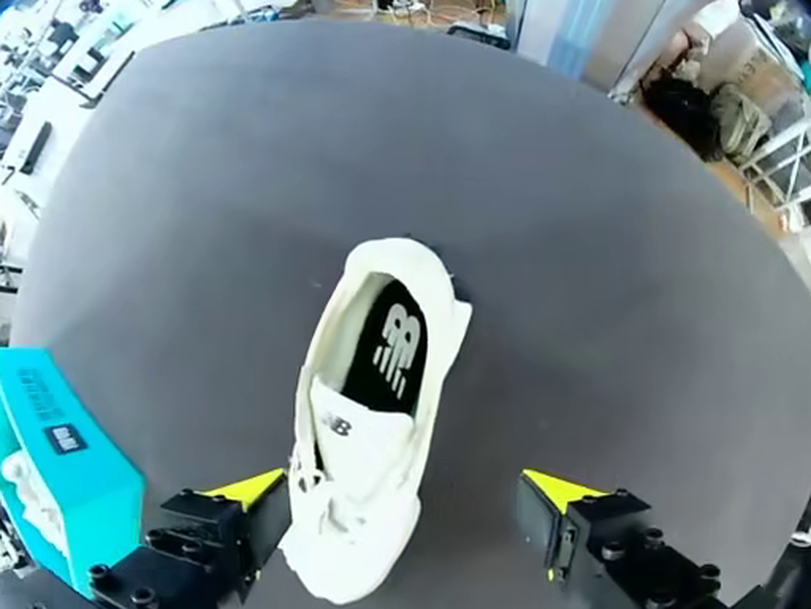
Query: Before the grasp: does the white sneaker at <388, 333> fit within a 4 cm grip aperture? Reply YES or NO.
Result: NO.
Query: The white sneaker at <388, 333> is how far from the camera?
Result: Depth: 22.8 cm.
